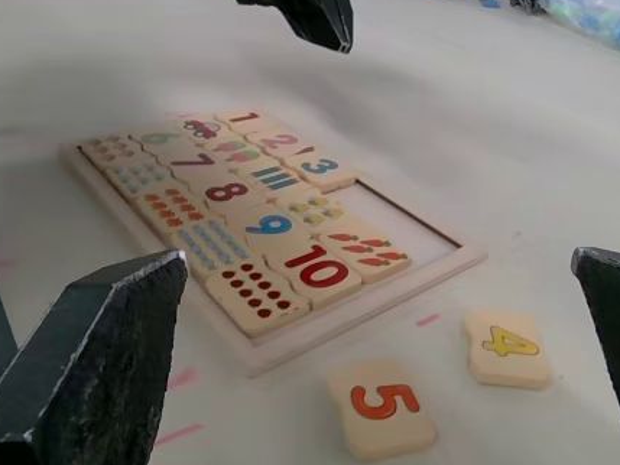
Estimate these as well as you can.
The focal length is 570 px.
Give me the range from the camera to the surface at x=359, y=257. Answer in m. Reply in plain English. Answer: The camera sees the surface at x=359, y=257 at a depth of 0.245 m.
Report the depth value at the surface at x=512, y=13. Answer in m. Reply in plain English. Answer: In camera coordinates, the surface at x=512, y=13 has a depth of 0.709 m.
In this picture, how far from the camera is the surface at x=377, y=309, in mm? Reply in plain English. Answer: From the lens, the surface at x=377, y=309 is about 222 mm away.
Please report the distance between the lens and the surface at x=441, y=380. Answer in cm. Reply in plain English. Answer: The depth of the surface at x=441, y=380 is 19.5 cm.
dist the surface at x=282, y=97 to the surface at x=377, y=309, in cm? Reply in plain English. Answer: Taking depth into account, the surface at x=282, y=97 and the surface at x=377, y=309 are 22.9 cm apart.
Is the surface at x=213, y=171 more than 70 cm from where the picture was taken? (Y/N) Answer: N.
